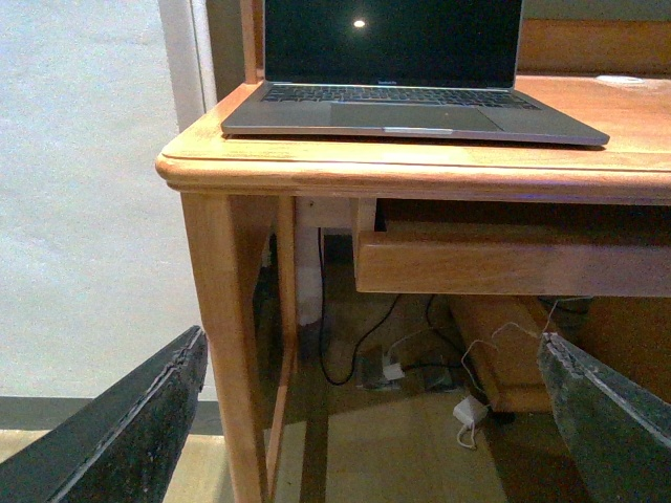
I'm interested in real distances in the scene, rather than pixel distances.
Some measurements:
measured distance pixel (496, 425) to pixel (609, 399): 1104 mm
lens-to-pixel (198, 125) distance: 345 mm
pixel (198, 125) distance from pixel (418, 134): 180 mm
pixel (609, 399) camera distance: 77 mm
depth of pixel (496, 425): 1044 mm
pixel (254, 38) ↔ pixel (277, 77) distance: 77 mm
